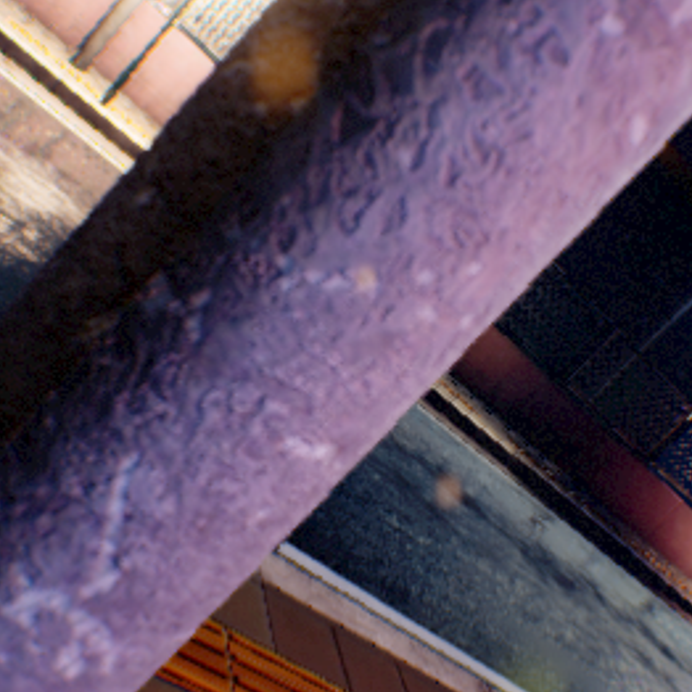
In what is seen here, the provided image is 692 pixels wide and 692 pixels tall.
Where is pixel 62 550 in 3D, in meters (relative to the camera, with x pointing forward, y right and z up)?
(0.42, -0.14, -0.10)

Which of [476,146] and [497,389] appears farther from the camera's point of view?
[497,389]

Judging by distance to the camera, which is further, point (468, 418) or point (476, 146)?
point (468, 418)

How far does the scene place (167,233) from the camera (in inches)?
15.8

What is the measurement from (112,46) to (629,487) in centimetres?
1049

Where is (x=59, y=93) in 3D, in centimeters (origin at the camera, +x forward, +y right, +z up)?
(822, -266, 236)

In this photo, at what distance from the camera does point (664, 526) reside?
48.5 feet

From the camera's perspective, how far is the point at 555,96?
0.37m

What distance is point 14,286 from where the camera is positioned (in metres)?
4.04

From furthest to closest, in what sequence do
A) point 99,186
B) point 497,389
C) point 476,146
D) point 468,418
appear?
point 497,389 → point 468,418 → point 99,186 → point 476,146

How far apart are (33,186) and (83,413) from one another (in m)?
5.55

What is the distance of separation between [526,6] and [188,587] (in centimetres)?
33

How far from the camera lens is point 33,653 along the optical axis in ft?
1.42

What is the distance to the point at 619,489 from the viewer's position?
46.7ft

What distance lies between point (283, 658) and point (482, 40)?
252cm

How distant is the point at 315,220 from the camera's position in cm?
38

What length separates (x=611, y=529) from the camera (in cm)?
1256

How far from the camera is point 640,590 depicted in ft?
37.2

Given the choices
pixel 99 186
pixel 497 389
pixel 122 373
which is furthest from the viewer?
pixel 497 389

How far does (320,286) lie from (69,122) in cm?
823

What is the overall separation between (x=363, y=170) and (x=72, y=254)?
0.52 ft

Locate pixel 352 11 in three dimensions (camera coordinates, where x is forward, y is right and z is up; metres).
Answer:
(0.38, 0.00, 0.15)
